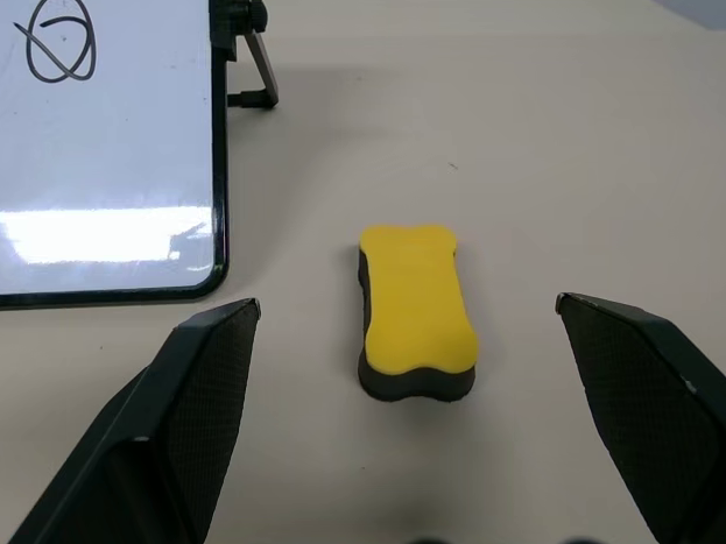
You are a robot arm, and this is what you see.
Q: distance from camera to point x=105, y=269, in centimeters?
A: 17.7 cm
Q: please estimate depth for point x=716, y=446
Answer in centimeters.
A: 6.1 cm
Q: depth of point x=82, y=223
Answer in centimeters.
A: 17.8 cm
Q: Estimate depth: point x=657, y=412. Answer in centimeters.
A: 7.0 cm
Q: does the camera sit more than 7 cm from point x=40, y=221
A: yes
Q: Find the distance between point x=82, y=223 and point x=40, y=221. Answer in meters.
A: 0.016 m
